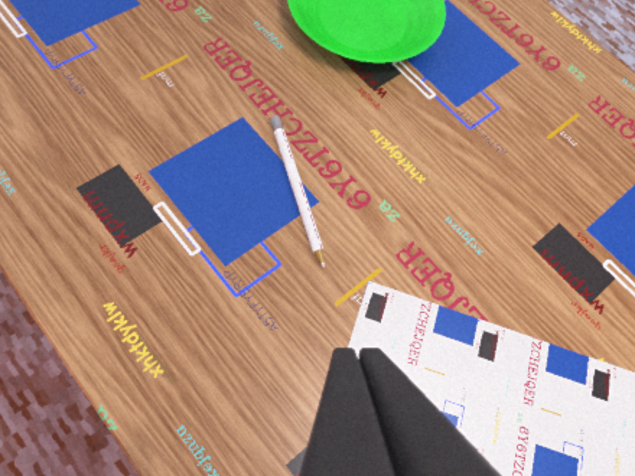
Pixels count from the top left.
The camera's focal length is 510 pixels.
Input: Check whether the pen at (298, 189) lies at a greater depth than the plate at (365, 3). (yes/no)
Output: no
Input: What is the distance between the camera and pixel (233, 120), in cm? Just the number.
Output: 42.5
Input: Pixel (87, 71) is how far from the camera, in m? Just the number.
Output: 0.430
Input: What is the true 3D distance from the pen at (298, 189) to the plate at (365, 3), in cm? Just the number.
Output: 22.1
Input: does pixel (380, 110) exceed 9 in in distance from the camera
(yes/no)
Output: yes
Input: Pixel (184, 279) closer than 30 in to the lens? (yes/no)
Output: yes
